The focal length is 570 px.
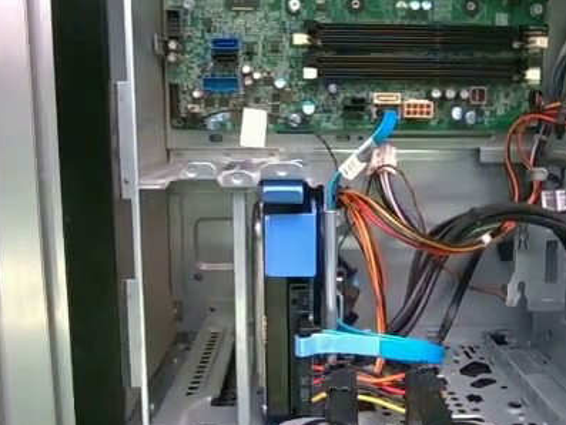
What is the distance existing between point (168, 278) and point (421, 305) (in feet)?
0.56

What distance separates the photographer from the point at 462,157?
0.39 metres

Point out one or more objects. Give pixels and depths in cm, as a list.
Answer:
- disk [291,317]: 25.1 cm

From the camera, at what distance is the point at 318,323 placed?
0.833 feet

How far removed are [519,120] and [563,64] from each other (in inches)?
2.00

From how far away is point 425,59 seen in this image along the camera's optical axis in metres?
0.36

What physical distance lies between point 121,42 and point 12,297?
269 millimetres

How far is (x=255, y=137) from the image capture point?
0.32 metres

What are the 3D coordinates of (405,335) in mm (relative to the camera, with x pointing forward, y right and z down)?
(339, 75, 75)

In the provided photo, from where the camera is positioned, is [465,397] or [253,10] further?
[253,10]

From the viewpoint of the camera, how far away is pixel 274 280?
0.25m

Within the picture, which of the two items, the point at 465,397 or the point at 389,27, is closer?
the point at 465,397

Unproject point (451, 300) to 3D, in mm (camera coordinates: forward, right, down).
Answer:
(402, 122, 64)

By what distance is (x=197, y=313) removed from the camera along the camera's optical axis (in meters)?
0.41

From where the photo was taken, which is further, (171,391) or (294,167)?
(171,391)

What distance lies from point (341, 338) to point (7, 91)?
0.966 ft

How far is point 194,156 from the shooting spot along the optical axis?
389mm

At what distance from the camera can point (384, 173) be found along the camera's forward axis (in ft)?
1.22
